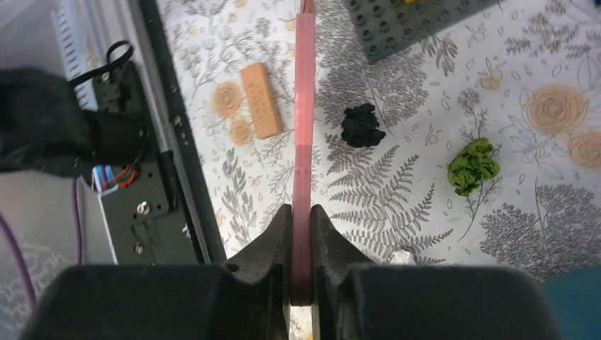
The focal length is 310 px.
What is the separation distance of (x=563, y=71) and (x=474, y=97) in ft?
0.21

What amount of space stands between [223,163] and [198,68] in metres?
0.12

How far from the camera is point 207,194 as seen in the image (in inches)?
14.14

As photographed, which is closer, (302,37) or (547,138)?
(302,37)

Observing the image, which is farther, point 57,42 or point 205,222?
point 57,42

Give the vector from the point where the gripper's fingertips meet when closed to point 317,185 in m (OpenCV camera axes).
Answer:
(0.015, -0.007, 0.159)

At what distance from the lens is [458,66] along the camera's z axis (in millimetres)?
266

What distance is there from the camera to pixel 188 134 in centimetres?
37.9

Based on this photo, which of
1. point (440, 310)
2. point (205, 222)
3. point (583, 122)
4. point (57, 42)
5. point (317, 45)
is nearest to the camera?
point (440, 310)

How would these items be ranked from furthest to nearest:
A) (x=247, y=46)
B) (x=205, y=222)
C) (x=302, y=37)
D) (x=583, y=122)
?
(x=205, y=222) > (x=247, y=46) > (x=583, y=122) > (x=302, y=37)

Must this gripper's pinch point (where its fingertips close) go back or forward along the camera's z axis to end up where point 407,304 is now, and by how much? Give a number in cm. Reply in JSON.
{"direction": "back", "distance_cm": 11.2}

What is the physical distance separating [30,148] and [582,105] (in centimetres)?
44.3

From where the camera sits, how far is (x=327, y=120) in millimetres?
304

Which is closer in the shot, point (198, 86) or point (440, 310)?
point (440, 310)

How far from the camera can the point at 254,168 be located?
0.33 metres

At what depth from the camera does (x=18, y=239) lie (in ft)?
1.50

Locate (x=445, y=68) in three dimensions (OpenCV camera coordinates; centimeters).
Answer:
(12.5, -9.3, 26.9)

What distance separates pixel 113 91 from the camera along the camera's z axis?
1.231 ft

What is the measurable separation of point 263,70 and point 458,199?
22.4 centimetres

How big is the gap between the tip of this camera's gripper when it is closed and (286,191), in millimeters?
171

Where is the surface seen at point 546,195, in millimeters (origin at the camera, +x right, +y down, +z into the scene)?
(198, 18, 247)

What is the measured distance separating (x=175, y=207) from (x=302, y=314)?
0.19 m

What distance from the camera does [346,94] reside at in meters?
0.30

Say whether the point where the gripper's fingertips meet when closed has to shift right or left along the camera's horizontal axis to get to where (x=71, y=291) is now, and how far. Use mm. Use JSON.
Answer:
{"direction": "left", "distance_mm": 24}

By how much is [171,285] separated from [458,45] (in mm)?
301

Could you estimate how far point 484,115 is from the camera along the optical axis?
10.24 inches

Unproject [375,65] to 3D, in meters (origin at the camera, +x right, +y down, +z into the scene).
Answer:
(0.068, -0.102, 0.288)
